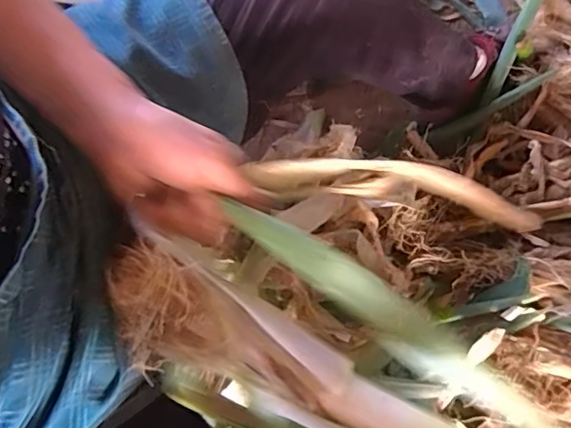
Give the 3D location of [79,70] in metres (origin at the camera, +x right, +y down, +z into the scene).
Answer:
(-0.127, -0.088, 0.338)

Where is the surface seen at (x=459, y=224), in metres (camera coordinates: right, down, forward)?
(0.217, 0.013, 0.658)

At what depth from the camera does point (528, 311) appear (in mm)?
545

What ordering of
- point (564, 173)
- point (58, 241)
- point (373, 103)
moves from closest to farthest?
point (58, 241)
point (564, 173)
point (373, 103)

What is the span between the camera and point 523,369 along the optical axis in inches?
20.81

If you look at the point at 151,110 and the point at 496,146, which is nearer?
the point at 151,110

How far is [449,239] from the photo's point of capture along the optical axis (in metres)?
0.661

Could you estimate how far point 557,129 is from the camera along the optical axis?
2.461 ft

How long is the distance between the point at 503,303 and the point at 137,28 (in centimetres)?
44.5

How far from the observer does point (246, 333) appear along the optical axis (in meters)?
0.333

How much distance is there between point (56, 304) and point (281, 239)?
14.2cm

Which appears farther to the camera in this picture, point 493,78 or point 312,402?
point 493,78

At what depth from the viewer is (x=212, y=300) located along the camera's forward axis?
333 millimetres

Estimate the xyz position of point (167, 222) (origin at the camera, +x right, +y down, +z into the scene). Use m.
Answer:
(-0.076, 0.006, 0.349)

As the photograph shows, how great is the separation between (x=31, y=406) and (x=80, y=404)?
29 millimetres

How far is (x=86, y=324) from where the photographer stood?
33.8 centimetres

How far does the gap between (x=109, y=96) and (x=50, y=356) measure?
6.33 inches

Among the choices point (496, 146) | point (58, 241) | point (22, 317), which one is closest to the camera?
point (22, 317)

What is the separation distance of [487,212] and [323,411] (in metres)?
0.219

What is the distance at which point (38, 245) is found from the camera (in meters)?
0.323

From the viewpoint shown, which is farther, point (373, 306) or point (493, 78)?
point (493, 78)

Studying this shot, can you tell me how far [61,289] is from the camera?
1.104ft

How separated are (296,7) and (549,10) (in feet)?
1.648
